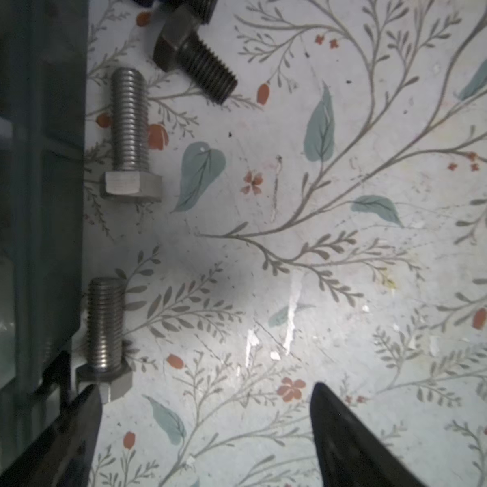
(1) Need depth of the silver screw at x=106, y=288 from the camera. Use centimetres. Return JSON.
Solution: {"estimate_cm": 12.3}
(2) How should I move, left or right, to get my gripper in line with the silver screw at x=106, y=288? Return JSON.
Solution: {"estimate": "left"}
(3) Given the wrist camera frame, should the end effector be moved up or down to point directly at the grey screw at x=179, y=48? Return JSON.
Solution: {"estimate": "up"}
(4) Measured only along the gripper's pointing direction, how far away from the fingertips is the grey screw at x=179, y=48 in centimetres? Return JSON.
Solution: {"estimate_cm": 6.3}
(5) By how much, and which way, is the grey screw at x=179, y=48 off to the side of the gripper in centimetres? Return JSON. Use signs: + is right.
Solution: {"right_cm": -0.8}
